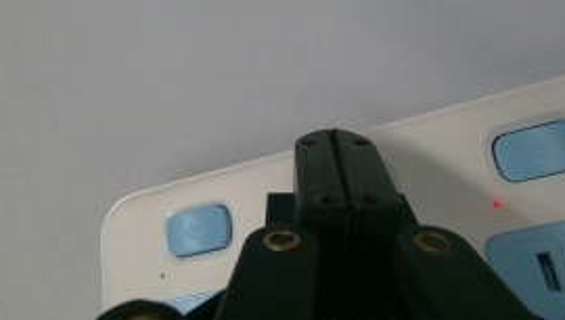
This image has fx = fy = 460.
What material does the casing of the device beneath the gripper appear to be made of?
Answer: The casing appears to be made of smooth, hard plastic.
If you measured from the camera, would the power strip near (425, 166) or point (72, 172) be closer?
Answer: The power strip near (425, 166)
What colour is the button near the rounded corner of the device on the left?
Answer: The button is light blue.
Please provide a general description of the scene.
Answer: A dark gripper with its two jaws closed together is positioned over a pale device that resembles a power strip, with blue buttons and a blue socket area. A small red light glows on the right side of the device. The device rests on a plain grey surface.
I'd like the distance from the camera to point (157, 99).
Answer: 16.7 centimeters
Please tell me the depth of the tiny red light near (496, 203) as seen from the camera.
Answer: 9.6 centimeters
